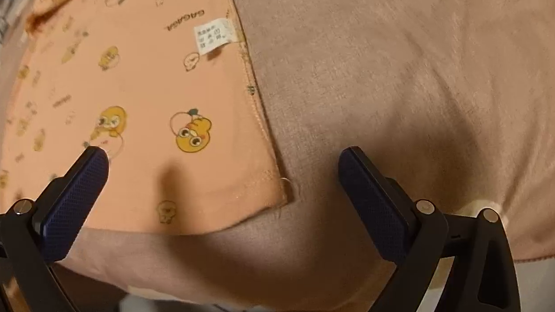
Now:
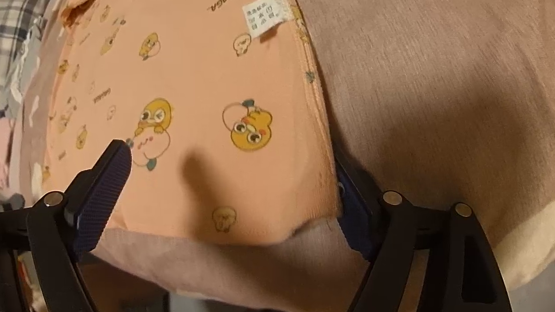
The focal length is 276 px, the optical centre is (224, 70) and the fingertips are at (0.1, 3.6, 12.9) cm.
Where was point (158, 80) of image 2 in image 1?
[115, 89]
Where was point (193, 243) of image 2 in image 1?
[141, 236]
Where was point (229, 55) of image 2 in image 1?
[179, 70]
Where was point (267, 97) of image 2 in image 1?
[211, 107]
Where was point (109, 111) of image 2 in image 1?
[67, 116]
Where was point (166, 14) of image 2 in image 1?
[127, 29]
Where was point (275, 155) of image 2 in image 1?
[213, 156]
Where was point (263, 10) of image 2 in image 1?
[212, 31]
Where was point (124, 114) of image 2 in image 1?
[82, 120]
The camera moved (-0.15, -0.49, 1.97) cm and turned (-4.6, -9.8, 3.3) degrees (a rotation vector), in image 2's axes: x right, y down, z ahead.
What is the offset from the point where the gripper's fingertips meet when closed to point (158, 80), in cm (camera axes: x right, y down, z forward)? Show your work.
Match in image 1: (115, 89)
Lens distortion: small
Corrected for the turn = (115, 89) rotated by (4.6, 9.8, -3.3) degrees = (167, 71)
Shift in x = 167 - 158 = 9 px, too small to triangulate
Depth by eye ≈ 17.8 cm
Right of the camera ≈ -4.4 cm
Down from the camera ≈ 0.6 cm
From the fingertips = (right, down, depth) - fingertips = (-4.4, 0.6, 17.8) - (0.1, 3.6, 12.9) = (-4.5, -3.0, 4.9) cm
Between the fingers? no
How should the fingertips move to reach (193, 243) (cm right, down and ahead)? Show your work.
Match in image 1: (141, 236)
Lens distortion: too large to triangulate
Depth by eye ≈ 12.2 cm
Right of the camera ≈ -1.6 cm
Down from the camera ≈ 9.0 cm
From the fingertips = (right, down, depth) - fingertips = (-1.6, 9.0, 12.2) - (0.1, 3.6, 12.9) = (-1.7, 5.4, -0.7) cm
Between the fingers? no
